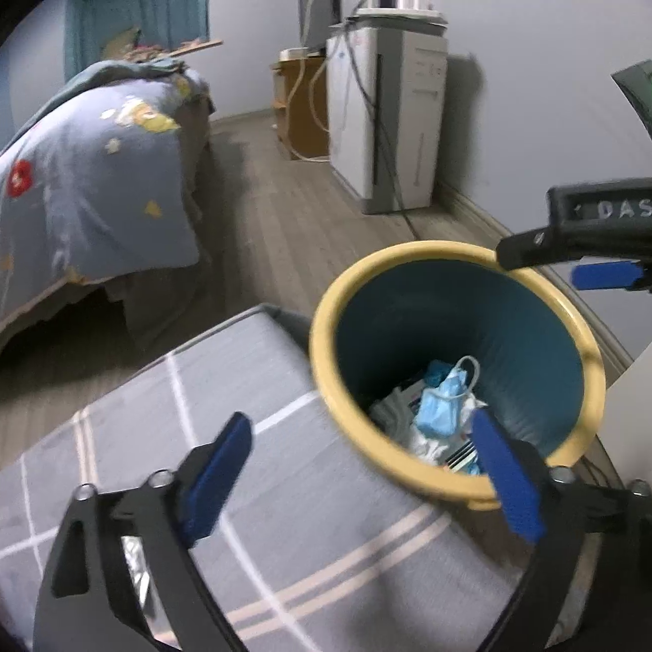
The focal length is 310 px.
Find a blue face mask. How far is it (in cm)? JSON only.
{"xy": [439, 408], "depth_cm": 34.1}
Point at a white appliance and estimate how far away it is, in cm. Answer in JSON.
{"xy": [386, 139], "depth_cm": 71.3}
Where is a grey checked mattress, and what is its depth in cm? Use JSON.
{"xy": [322, 555], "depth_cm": 15.9}
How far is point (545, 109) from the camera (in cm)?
44.6
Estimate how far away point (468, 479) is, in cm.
16.2
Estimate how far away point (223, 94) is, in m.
1.962
